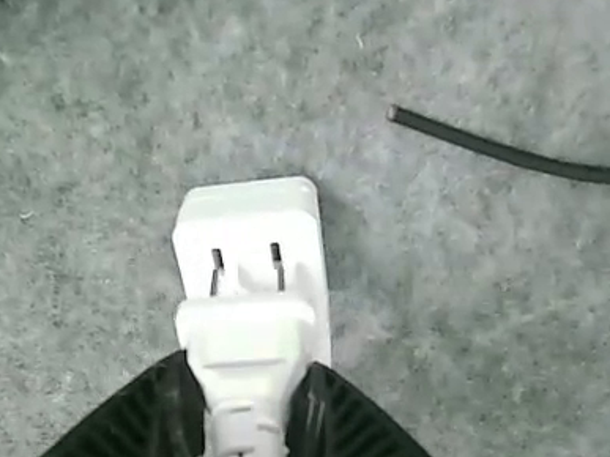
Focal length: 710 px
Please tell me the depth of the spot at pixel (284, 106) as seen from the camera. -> 15.0 centimetres
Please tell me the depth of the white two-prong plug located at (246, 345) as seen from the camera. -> 12.1 centimetres
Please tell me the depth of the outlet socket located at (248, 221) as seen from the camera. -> 13.2 centimetres
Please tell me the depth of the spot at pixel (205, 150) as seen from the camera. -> 15.4 centimetres
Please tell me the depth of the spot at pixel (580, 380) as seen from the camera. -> 17.7 centimetres
